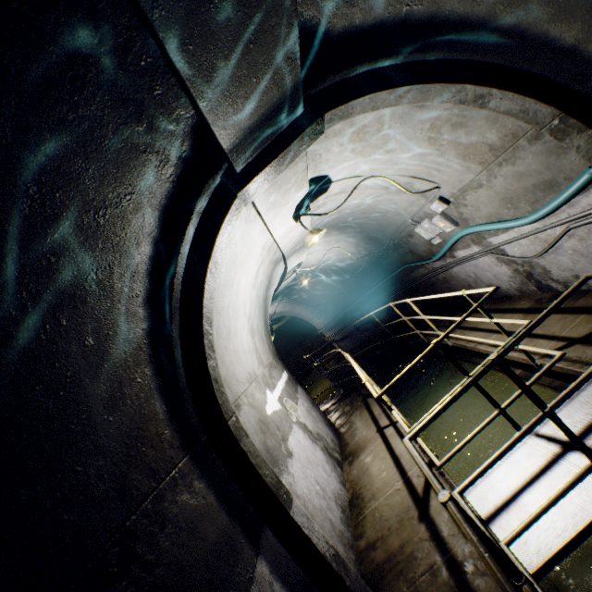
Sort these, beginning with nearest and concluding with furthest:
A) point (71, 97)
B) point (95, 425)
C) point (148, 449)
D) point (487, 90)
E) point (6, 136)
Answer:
point (6, 136), point (71, 97), point (95, 425), point (148, 449), point (487, 90)

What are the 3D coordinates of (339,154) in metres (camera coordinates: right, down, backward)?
(0.59, -1.90, -3.99)

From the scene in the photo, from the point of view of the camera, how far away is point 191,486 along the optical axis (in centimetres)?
207

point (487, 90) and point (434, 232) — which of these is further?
point (434, 232)

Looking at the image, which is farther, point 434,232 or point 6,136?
point 434,232

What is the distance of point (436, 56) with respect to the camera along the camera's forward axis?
2.58m

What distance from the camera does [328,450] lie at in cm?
542

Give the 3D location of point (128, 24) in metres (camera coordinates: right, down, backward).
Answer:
(-0.74, -1.19, -1.30)

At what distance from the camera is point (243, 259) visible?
441 cm

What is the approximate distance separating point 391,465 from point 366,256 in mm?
6250

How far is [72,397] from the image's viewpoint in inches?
57.2

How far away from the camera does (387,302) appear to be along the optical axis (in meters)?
10.4

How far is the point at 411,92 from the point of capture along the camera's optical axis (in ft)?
8.88

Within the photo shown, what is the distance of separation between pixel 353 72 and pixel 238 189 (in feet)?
4.77

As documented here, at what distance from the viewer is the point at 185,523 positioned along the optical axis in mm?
1837

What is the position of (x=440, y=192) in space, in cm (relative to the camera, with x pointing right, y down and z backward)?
(240, -171, -490)

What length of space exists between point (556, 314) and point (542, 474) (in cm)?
264

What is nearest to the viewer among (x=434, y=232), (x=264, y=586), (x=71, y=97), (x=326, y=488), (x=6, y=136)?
(x=6, y=136)

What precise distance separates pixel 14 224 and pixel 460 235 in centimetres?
588

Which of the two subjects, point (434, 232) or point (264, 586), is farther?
point (434, 232)

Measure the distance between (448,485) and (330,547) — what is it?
1.50 metres

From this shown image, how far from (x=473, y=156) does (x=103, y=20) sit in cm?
406

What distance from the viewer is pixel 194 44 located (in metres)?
1.48
